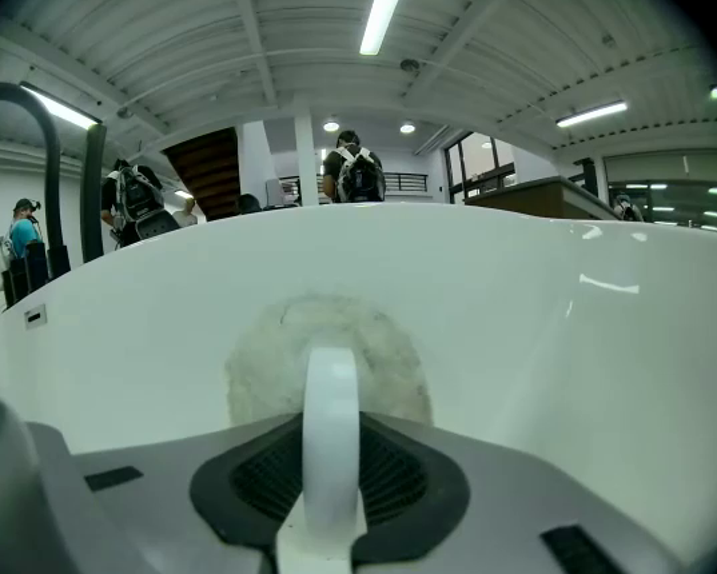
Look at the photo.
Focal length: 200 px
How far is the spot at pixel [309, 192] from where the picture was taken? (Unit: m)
About 2.41 metres
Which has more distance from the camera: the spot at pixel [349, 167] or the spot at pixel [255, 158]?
The spot at pixel [255, 158]
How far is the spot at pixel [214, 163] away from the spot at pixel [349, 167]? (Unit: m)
About 3.01 metres
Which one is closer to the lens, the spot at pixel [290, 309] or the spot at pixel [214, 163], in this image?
The spot at pixel [290, 309]
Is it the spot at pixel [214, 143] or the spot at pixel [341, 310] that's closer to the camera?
The spot at pixel [341, 310]
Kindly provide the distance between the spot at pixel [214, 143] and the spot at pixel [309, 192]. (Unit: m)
About 2.00 metres
